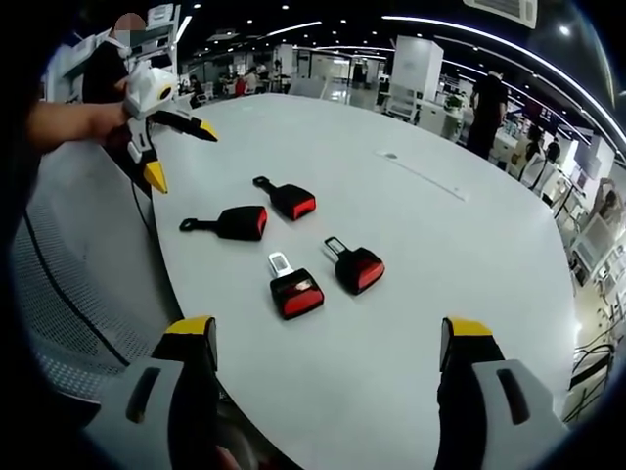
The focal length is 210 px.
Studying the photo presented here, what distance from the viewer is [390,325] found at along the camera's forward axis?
229 millimetres

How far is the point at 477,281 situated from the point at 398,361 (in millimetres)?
218

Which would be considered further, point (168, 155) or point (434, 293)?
point (168, 155)

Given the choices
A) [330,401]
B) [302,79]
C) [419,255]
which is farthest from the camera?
[302,79]

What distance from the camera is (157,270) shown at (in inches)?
10.01

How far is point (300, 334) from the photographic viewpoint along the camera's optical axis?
216 mm

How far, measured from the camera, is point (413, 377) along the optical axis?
0.584 feet

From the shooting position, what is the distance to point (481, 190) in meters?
0.567

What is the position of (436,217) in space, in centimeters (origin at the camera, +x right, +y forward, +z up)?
(25.9, 40.6, 3.7)

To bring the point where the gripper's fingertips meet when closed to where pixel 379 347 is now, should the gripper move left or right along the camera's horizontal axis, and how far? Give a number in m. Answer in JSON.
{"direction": "right", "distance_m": 0.065}

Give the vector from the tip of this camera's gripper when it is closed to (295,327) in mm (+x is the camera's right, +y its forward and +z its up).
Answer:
(-31, 96, -45)

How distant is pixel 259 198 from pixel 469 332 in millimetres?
392

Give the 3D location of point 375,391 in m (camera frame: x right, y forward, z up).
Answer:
(0.060, 0.169, -0.166)

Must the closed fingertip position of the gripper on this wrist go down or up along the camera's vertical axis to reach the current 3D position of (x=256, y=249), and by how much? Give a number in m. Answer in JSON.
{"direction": "up", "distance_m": 0.040}

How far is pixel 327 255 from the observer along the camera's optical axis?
0.307 meters

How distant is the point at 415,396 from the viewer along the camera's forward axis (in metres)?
0.160

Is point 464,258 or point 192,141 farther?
point 192,141

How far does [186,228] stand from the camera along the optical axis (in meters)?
0.314

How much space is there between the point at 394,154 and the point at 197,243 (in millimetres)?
642

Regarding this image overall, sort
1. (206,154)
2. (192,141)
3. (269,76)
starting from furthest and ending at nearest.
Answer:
(269,76) > (192,141) > (206,154)

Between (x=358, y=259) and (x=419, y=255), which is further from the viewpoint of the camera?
(x=419, y=255)

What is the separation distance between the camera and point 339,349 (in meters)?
0.206

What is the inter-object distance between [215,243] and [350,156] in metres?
0.463

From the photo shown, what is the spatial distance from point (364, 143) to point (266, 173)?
0.404 metres

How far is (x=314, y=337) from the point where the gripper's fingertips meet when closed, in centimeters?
10.5

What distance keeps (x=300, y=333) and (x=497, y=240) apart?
496 millimetres

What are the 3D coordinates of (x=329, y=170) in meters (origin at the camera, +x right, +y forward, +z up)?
(0.025, 0.505, 0.160)
